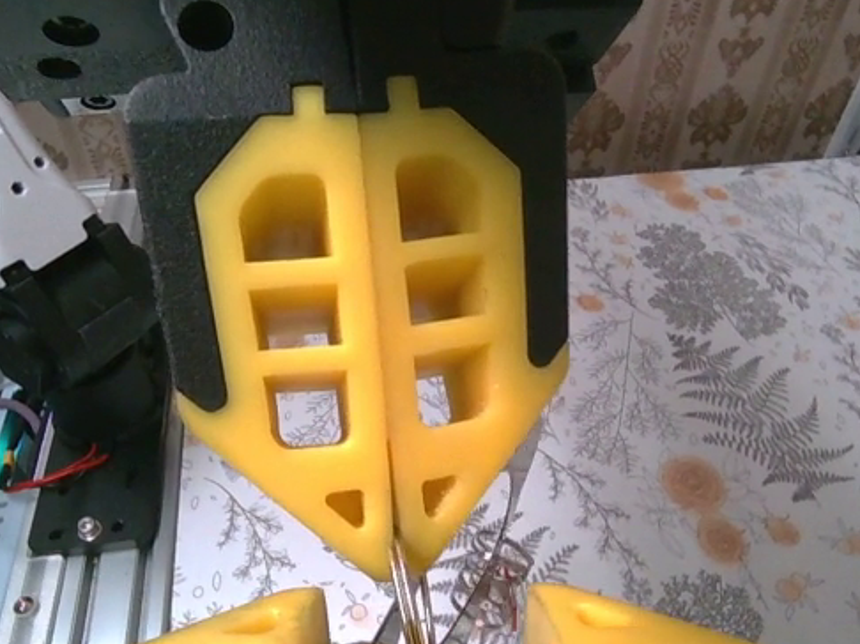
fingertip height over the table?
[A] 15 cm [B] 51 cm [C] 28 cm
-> [C] 28 cm
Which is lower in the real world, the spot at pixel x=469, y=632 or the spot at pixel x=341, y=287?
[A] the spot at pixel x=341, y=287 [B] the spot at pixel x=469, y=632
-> [B] the spot at pixel x=469, y=632
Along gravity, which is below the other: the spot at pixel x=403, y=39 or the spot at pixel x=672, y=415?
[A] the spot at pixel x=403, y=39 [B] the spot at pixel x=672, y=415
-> [B] the spot at pixel x=672, y=415
